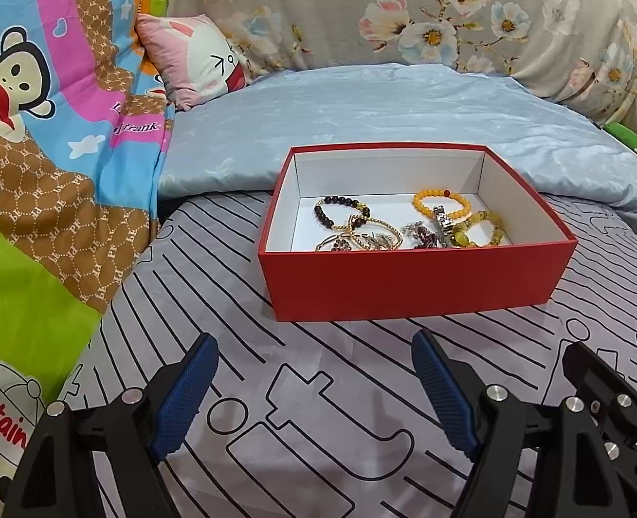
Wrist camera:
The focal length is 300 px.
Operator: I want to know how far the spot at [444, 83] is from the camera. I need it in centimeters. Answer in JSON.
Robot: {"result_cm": 75.1}
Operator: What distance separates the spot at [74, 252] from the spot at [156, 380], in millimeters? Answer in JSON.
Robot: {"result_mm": 325}
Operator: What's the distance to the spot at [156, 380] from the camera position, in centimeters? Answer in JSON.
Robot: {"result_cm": 7.8}
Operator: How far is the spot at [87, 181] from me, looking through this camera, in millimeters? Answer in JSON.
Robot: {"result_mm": 292}
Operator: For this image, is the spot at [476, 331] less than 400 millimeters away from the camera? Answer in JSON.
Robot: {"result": true}
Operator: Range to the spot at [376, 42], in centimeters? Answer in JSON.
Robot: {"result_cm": 83.4}
